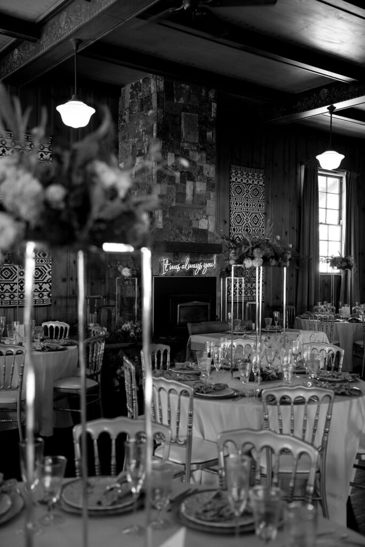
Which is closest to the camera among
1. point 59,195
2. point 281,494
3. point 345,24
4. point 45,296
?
point 59,195

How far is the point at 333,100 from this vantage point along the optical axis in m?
8.27

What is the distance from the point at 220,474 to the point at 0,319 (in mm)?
4213

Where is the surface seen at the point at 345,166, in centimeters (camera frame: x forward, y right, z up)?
(1159, 334, 220)

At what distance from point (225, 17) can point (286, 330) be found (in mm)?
3735

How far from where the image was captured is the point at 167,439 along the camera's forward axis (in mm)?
2441

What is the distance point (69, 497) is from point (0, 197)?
5.16m

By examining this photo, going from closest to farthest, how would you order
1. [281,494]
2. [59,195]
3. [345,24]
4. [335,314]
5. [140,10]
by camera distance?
[59,195] → [281,494] → [140,10] → [345,24] → [335,314]

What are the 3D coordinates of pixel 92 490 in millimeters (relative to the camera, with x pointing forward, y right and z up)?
(2004, -320, -770)

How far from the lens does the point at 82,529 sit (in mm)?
1743

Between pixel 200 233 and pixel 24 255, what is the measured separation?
3.69 m

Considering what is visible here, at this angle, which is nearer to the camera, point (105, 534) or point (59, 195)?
point (59, 195)

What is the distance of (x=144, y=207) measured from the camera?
1553mm

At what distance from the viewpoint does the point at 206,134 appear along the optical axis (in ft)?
28.1

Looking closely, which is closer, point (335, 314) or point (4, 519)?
point (4, 519)

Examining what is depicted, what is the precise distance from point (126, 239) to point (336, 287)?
33.9ft

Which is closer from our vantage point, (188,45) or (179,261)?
(188,45)

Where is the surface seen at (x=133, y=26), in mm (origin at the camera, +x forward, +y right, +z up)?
(6184, -538, 2698)

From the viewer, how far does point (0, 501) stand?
189 centimetres

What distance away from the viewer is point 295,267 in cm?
1074

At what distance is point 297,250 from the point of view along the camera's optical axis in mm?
10688

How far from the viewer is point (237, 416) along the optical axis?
3.37 metres

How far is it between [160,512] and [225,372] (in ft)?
8.28
